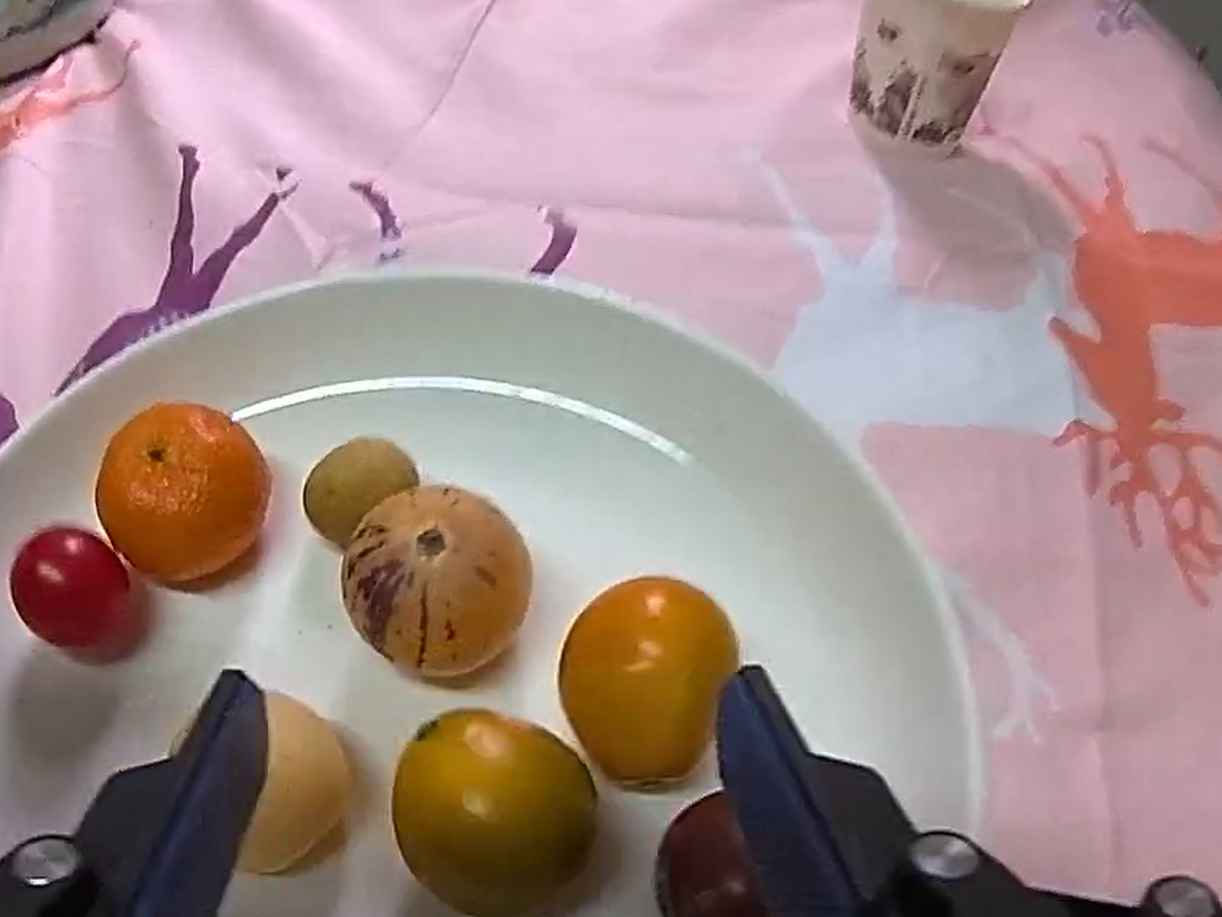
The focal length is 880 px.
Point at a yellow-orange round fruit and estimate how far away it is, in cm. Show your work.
Pixel: (433, 563)
Edges: (351, 536), (522, 621)
Span in the image = √((522 − 351)² + (621 − 536)²) = 191 px
Real span ≈ 4.1 cm
Distance = focal length × real span / span in the image = 880 × 4.1 / 191 = 18.9 cm
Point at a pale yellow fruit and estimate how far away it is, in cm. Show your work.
Pixel: (353, 473)
Edges: (310, 520), (397, 447)
Span in the image = √((397 − 310)² + (520 − 447)²) = 114 px
Real span ≈ 2.8 cm
Distance = focal length × real span / span in the image = 880 × 2.8 / 114 = 21.6 cm
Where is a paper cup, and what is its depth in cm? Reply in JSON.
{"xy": [941, 7], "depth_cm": 26.4}
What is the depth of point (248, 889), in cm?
17.1
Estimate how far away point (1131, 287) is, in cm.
26.0
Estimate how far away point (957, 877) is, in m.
0.069
